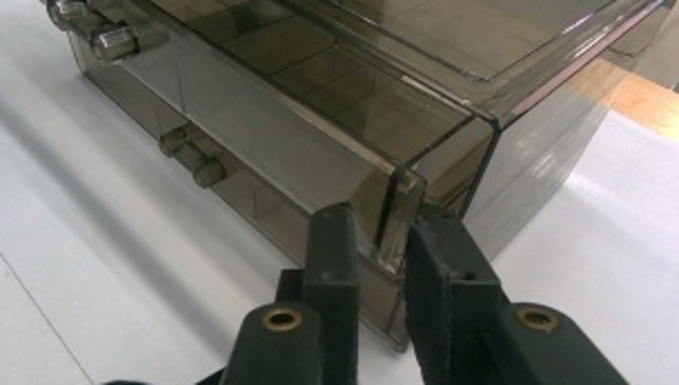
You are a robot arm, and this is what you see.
Depth-wise, of the surface at (272, 125) and the surface at (52, 234), the nearer is the surface at (272, 125).
Measured from the camera, the surface at (112, 370) is 16 centimetres away.
In this image, the surface at (370, 323) is behind the surface at (228, 56) by roughly 7 centimetres.
The distance from the camera to the surface at (79, 90) is 26 centimetres.
The segment joining the surface at (52, 234) and the surface at (228, 56) has a length of 14 centimetres.
In this image, the depth of the surface at (419, 85) is roughly 9 centimetres.
A string stretched from the surface at (112, 370) to the surface at (419, 85) would measure 14 centimetres.
